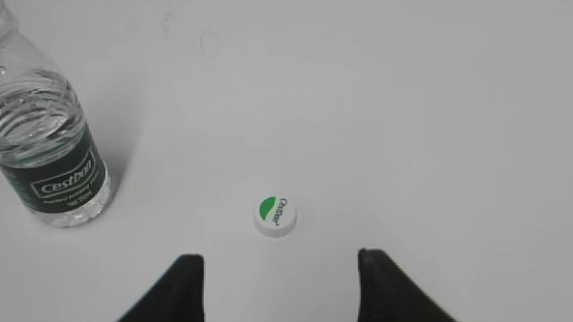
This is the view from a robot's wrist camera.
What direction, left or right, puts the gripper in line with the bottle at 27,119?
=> Left!
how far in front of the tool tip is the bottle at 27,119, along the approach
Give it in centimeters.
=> About 17.9 cm, forward only.
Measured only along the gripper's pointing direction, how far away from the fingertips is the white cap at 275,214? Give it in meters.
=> Still 0.221 m.
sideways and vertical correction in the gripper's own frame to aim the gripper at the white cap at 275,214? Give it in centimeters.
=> It's 0.1 cm to the left and 9.5 cm down in the gripper's frame.
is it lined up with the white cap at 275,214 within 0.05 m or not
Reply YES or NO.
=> NO
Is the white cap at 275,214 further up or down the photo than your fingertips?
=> The white cap at 275,214 is further up in the photo.
